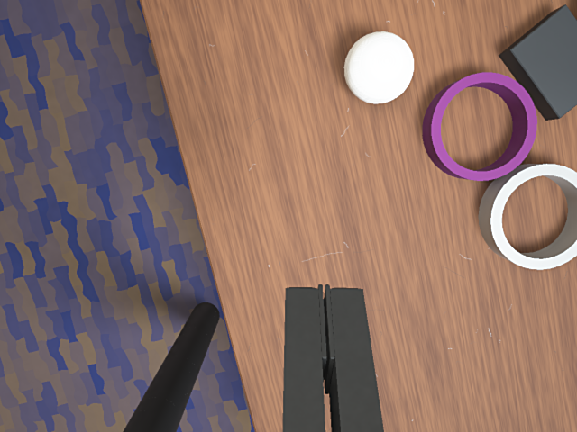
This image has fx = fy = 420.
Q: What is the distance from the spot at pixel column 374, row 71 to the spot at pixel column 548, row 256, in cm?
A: 23.4
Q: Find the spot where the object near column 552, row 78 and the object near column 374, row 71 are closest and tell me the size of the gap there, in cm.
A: 8.7
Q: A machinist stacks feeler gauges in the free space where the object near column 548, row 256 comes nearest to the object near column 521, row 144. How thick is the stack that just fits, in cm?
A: 0.5
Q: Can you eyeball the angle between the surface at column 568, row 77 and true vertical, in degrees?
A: 90
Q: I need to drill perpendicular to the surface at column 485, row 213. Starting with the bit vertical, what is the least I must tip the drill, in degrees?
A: 90
